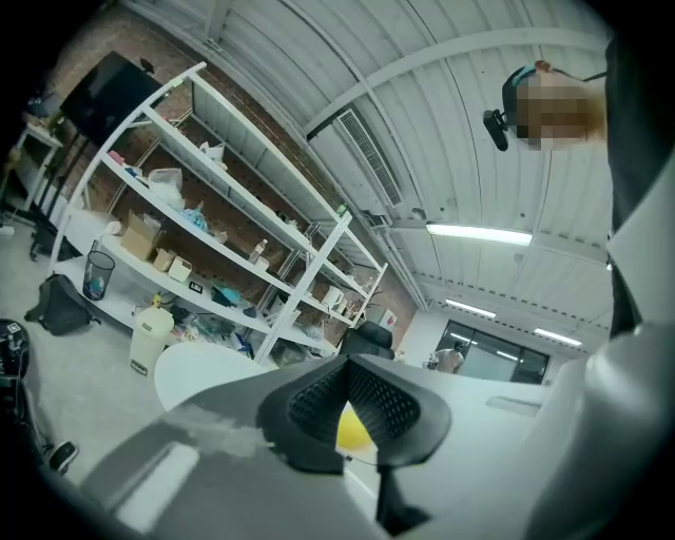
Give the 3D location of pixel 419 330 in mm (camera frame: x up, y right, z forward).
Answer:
(-1731, 2327, 4389)

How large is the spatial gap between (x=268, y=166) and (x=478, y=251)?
2.884m

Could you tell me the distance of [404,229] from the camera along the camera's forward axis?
222.4 cm

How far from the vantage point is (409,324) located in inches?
181.57

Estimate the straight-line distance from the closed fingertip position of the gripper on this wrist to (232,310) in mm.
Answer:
1348

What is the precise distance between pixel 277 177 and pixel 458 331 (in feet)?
17.980

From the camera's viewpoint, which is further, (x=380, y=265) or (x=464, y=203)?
(x=380, y=265)

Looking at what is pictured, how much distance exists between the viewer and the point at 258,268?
113.0 cm

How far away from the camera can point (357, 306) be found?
7.513 feet

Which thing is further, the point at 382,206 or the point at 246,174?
the point at 382,206

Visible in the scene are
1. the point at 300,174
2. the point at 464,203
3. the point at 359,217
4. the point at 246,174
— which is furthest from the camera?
the point at 359,217

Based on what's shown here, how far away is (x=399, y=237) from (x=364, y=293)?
1503 mm

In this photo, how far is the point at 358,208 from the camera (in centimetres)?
222.6

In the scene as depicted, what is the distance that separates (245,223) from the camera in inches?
57.75

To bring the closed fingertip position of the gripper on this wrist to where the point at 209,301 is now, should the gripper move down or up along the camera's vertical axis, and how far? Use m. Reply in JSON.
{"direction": "down", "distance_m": 0.149}

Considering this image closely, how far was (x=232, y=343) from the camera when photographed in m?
1.271

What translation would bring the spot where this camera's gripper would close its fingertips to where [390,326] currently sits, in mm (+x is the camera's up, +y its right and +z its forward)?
(-879, 845, 2545)

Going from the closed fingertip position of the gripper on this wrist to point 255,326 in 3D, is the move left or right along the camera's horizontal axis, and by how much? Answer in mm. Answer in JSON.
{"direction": "left", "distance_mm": 719}

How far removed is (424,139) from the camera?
3.834 feet

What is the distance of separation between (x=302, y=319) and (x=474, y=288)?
10.929 feet

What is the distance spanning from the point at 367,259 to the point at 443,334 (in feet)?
12.796

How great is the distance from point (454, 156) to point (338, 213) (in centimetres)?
129.6

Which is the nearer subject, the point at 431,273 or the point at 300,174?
the point at 300,174

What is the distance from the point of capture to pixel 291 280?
189.2cm

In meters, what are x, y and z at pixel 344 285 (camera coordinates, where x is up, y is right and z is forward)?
(-0.168, 0.031, 2.232)

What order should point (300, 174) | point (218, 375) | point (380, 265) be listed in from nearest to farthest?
point (218, 375), point (300, 174), point (380, 265)

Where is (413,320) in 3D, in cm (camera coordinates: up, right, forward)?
(-145.9, 224.0, 462.3)
